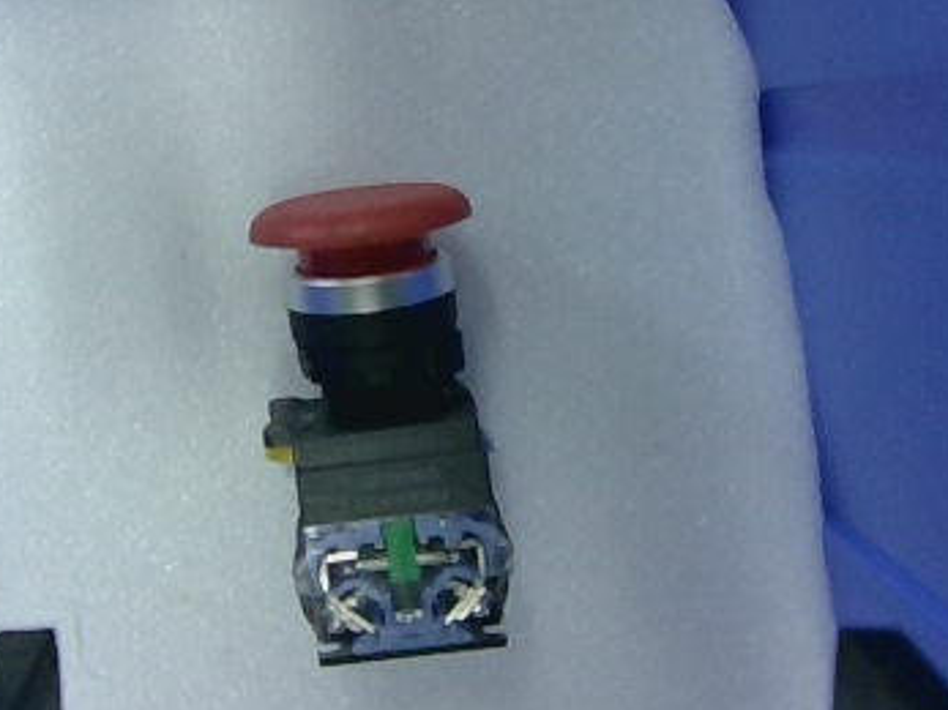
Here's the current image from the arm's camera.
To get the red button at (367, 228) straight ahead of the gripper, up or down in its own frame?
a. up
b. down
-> a.
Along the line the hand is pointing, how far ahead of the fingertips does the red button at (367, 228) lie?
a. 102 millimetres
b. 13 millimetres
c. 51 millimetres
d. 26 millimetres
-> c.
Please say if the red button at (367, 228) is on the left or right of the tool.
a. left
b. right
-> a.
